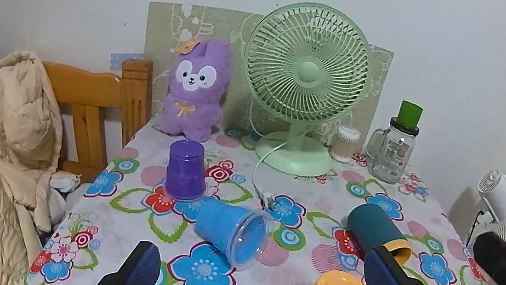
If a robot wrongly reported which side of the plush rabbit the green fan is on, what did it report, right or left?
Left.
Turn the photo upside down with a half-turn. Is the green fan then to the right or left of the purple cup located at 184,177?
Left.
